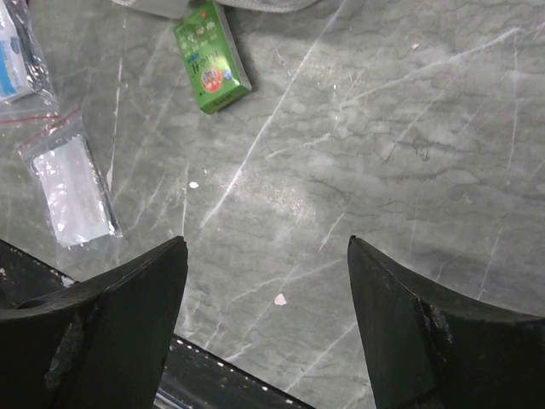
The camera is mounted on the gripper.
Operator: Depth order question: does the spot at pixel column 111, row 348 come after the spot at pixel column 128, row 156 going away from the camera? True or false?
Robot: False
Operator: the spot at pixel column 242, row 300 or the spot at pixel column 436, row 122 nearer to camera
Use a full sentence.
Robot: Of the spot at pixel column 242, row 300 and the spot at pixel column 436, row 122, the shallower in depth is the spot at pixel column 436, row 122.
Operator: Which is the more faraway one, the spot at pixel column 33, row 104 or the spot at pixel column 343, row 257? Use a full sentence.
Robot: In this photo, of the spot at pixel column 33, row 104 and the spot at pixel column 343, row 257, the more distant one is the spot at pixel column 33, row 104.
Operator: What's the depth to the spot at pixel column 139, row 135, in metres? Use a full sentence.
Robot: The camera sees the spot at pixel column 139, row 135 at a depth of 0.265 m.
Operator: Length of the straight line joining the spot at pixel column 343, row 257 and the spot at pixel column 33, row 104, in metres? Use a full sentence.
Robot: Going straight from the spot at pixel column 343, row 257 to the spot at pixel column 33, row 104 covers 0.309 m.
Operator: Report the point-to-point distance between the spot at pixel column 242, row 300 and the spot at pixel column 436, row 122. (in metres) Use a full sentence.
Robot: The distance separating the spot at pixel column 242, row 300 and the spot at pixel column 436, row 122 is roughly 0.179 m.
